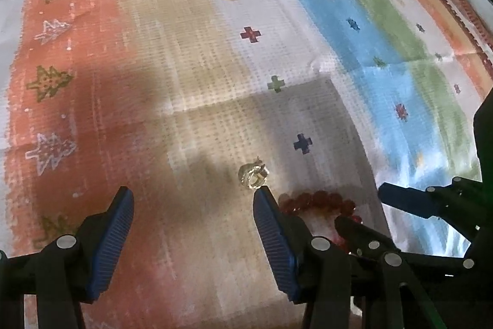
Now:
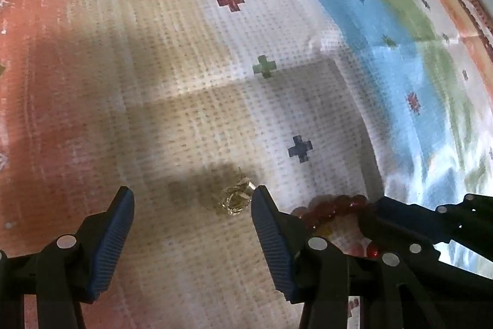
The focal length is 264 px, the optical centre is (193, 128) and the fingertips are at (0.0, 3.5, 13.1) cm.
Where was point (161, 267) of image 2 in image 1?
[198, 227]
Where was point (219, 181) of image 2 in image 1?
[242, 166]
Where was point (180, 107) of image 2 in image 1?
[214, 112]
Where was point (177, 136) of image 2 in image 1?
[212, 132]
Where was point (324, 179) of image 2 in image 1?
[322, 167]
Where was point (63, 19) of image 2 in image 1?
[121, 43]
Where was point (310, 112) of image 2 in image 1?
[311, 116]
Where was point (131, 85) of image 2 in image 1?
[178, 95]
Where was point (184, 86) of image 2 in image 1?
[217, 97]
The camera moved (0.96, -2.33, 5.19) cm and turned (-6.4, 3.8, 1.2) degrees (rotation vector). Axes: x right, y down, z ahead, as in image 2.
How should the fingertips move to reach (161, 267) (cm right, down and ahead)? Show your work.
Match in image 1: (198, 227)
Lens distortion: too large to triangulate
Estimated depth ~ 12.0 cm
Right of the camera ~ -1.6 cm
Down from the camera ~ 7.1 cm
Offset = (right, down, depth) - fingertips = (-1.6, 7.1, 12.0) - (0.0, 3.5, 13.1) = (-1.6, 3.6, -1.1) cm
Between the fingers? no
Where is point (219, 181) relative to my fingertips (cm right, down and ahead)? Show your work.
Match in image 1: (242, 166)
Lens distortion: small
Without the rotation = (242, 166) rotated by (6.4, -3.8, -1.2) degrees = (224, 135)
Parallax in y = 135 - 181 = -46 px
Pixels from centre = 135 - 128 = 7 px
Depth = (focal length * move down - pixels from centre * move ahead) / parallax = (264 * (-2.33) - 7 * 5.19) / (-46) = (-615.12 - 36.33) / (-46) = -651.45 / (-46) = 14.2 cm
Right of the camera = (x - centre x) * depth / focal length = (219 - 193) * 14.2 / 264 = 1.4 cm
Down from the camera = (y - centre y) * depth / focal length = (181 - 128) * 14.2 / 264 = 2.9 cm
Offset = (right, down, depth) - fingertips = (1.4, 2.9, 14.2) - (0.0, 3.5, 13.1) = (1.4, -0.6, 1.1) cm
Between the fingers? maybe
